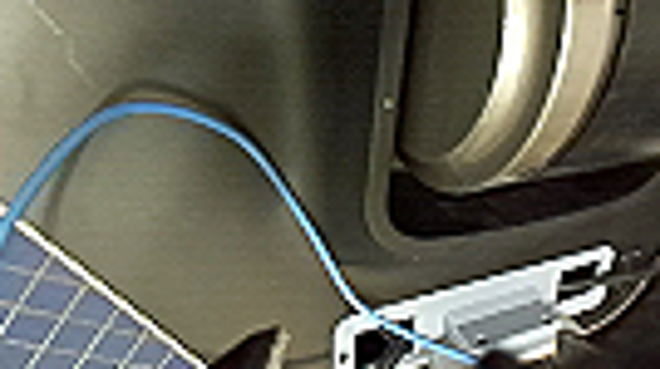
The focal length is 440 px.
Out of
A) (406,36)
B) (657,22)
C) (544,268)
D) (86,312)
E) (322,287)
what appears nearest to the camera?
(657,22)

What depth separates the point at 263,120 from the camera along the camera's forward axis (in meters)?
0.188

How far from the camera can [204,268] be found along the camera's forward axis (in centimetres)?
20.7

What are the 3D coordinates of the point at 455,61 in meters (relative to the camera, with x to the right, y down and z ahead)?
(0.043, -0.042, 0.149)

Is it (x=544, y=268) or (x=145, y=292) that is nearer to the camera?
(x=145, y=292)

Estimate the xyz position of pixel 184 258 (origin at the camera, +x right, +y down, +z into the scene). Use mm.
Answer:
(-65, 33, 201)

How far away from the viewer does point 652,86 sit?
13.2 centimetres

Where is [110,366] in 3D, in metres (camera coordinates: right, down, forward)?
(-0.297, 0.247, 0.608)

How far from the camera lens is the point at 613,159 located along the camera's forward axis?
0.518 ft

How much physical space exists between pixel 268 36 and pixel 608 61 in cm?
11.9

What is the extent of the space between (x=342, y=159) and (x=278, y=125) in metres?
0.033

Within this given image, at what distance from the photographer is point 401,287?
0.253 meters

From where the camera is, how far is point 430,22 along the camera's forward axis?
157 mm

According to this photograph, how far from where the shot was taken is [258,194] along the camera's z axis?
201 mm

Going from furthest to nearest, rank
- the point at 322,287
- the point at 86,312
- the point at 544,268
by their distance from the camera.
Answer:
1. the point at 86,312
2. the point at 544,268
3. the point at 322,287

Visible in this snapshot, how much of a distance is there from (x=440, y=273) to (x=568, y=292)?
121 millimetres

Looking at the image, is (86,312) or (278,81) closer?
(278,81)

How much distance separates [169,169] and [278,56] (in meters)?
0.064

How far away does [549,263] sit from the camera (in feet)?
0.956

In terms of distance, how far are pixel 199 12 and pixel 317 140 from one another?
0.070m

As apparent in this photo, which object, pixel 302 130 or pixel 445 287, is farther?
pixel 445 287

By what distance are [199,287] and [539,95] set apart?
167 millimetres

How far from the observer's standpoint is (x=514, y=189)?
260 mm
